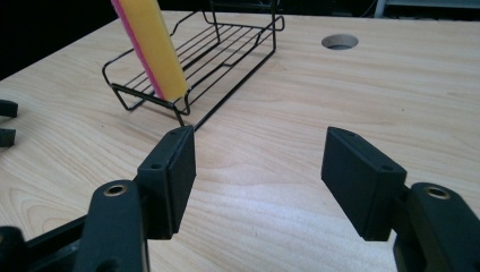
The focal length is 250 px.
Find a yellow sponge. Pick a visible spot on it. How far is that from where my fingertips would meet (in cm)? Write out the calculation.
Where the fingertips would meet: pixel (259, 150), depth: about 11.2 cm
Yellow sponge: pixel (138, 13), depth: about 19.4 cm
Ahead = object depth - fingertip depth = 19.4 - 11.2 = 8.2 cm
Right of the fingertips: about -8.9 cm
Down from the fingertips: about -10.4 cm
Total distance = sqrt(ahead^2 + right^2 + down^2) = sqrt(8.2^2 + (-8.9)^2 + (-10.4)^2) = 16.0 cm
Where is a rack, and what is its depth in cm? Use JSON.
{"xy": [225, 42], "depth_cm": 41.6}
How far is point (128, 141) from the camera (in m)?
0.277
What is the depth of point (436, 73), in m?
0.270
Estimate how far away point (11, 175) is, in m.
0.271
